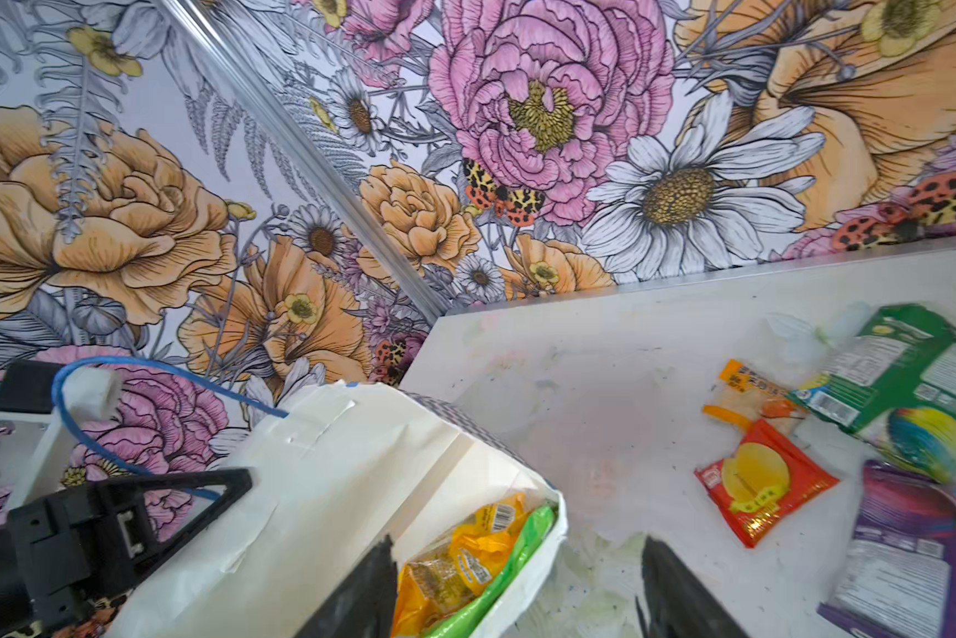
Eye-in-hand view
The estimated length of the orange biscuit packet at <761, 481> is 97 millimetres.
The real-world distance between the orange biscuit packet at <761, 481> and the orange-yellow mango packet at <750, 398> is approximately 95 millimetres.
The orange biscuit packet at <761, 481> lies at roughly 374 millimetres from the camera.
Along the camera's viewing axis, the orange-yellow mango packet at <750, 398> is 432 millimetres out.
